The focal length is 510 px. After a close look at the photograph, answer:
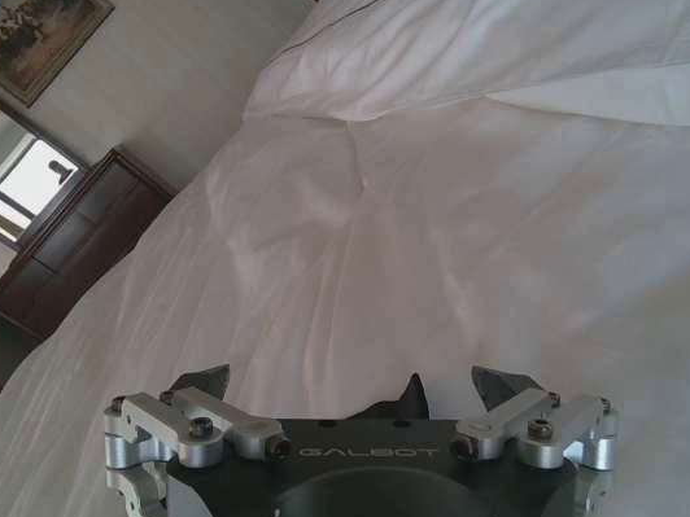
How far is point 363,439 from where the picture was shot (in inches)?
5.06

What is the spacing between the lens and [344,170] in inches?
23.16

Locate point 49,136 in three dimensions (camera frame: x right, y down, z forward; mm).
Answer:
(-1796, -744, 3013)

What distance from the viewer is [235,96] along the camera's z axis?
10.900 feet

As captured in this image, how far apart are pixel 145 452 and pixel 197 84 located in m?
3.416

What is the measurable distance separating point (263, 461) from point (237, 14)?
3.533 m

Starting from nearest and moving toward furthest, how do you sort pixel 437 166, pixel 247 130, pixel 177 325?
pixel 437 166 < pixel 177 325 < pixel 247 130

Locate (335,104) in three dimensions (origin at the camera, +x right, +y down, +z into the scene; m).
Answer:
(-0.015, -0.236, 0.776)

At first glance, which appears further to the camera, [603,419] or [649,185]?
[649,185]

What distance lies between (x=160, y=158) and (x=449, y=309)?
10.862 ft

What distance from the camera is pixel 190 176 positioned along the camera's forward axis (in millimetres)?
3350

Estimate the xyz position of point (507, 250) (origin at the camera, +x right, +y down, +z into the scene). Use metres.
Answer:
(0.090, -0.004, 0.285)

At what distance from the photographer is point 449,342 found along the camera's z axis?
27.5cm

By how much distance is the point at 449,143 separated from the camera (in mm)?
420

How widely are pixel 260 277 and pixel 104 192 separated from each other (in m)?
2.589

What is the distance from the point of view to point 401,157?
47.9cm

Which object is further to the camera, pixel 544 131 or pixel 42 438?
pixel 42 438

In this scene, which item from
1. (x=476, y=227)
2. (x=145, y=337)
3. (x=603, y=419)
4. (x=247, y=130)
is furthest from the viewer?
(x=247, y=130)

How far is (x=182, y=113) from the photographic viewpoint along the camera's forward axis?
10.647 feet

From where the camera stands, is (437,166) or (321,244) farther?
(321,244)

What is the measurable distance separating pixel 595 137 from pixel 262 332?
310 mm

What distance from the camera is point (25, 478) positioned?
2.169 ft

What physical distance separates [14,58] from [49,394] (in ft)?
9.127
